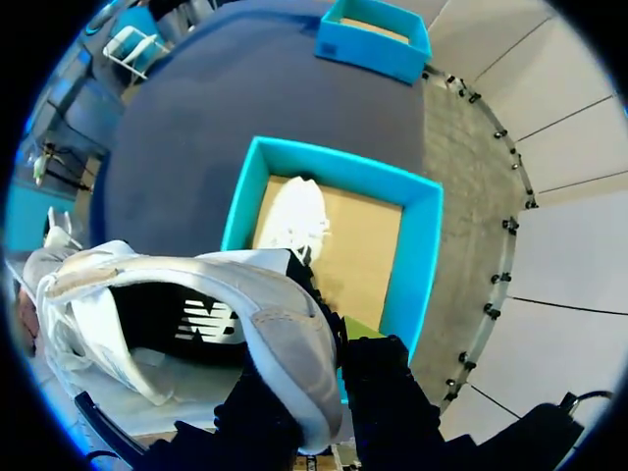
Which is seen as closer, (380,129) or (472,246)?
(380,129)

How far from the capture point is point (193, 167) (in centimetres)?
37.1

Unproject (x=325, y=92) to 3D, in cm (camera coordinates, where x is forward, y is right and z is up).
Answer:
(41.9, -0.7, 37.1)

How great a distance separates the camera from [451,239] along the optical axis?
1316 mm

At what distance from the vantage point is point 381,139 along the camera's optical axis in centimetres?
43.2

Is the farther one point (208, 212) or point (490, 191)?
point (490, 191)

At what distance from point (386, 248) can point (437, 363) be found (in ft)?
4.908

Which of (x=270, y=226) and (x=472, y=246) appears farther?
(x=472, y=246)

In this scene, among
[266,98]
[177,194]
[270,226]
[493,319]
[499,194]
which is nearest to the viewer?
[270,226]

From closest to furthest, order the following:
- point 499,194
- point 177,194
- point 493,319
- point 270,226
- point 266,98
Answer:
point 270,226 → point 177,194 → point 266,98 → point 493,319 → point 499,194

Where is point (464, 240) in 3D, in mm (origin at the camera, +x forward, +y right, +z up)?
(1336, 1043, 4)

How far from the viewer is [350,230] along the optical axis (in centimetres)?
40.3

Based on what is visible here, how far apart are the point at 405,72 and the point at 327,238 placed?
528 millimetres

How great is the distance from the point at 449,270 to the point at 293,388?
5.073 ft

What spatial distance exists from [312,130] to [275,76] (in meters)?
0.220

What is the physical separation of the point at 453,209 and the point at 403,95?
115.4 centimetres

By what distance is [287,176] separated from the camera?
0.382 metres

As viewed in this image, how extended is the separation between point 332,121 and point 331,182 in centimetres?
17.1

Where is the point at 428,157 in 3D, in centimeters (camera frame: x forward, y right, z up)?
(132.0, 74.4, 62.5)

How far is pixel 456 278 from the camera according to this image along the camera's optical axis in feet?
4.310

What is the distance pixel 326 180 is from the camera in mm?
371

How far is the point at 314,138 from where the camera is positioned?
1.345 feet

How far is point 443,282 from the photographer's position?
1293mm
